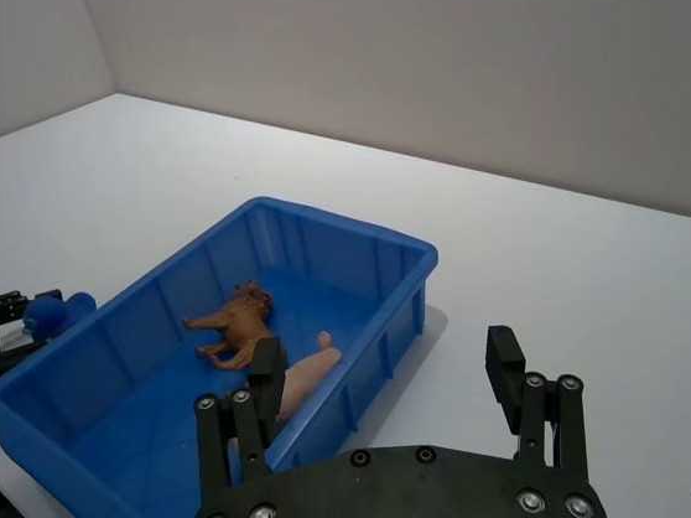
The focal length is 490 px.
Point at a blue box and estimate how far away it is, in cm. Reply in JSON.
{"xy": [349, 234], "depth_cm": 37.6}
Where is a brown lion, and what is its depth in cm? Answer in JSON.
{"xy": [233, 322], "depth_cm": 35.6}
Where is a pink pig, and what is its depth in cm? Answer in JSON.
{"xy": [301, 381], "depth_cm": 29.1}
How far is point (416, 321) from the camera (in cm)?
36.1
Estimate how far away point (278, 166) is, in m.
0.61
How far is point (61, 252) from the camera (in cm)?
51.0
